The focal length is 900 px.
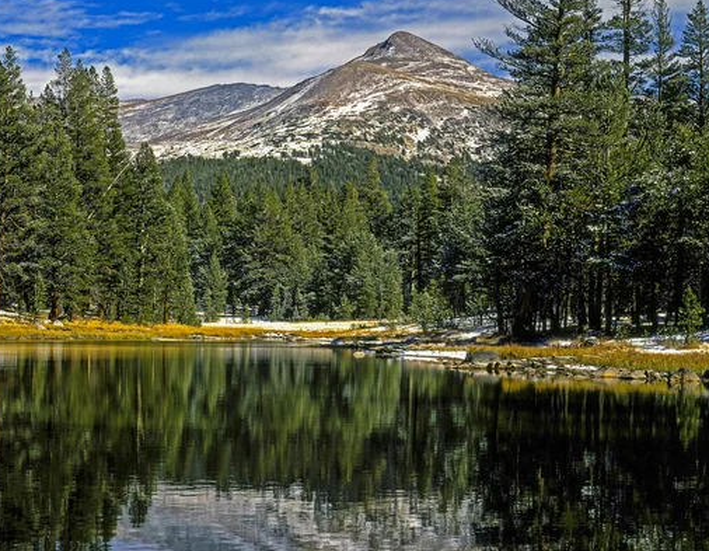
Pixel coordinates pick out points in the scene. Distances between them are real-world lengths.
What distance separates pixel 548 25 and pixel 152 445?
41012 millimetres

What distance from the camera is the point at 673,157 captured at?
53.5 meters

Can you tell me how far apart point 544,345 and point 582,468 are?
33952mm

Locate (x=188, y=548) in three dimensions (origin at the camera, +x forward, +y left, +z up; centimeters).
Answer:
(1210, 223, -368)

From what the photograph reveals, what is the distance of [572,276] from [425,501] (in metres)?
39.2

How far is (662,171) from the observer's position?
4922 cm

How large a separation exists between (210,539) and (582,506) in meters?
6.09

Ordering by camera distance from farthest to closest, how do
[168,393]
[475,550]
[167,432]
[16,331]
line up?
[16,331]
[168,393]
[167,432]
[475,550]

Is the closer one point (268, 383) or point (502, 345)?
point (268, 383)

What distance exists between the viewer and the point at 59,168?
2981 inches

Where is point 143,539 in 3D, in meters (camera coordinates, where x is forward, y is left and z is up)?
(12.52, 2.93, -3.67)

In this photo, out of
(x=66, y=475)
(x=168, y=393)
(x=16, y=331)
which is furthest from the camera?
(x=16, y=331)

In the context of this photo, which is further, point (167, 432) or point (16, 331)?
point (16, 331)

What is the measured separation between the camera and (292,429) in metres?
23.0

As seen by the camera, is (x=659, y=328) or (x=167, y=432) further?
(x=659, y=328)

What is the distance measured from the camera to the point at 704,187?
48.5 m

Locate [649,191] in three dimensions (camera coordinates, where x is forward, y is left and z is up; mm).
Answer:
(47978, -15787, 4498)

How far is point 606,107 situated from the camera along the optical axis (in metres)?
52.5

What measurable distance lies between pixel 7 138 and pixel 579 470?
211 feet

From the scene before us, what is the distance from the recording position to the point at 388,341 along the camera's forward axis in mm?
75875

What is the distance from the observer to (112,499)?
578 inches

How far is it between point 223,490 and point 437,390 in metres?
19.4

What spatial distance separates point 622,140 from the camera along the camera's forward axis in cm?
5400
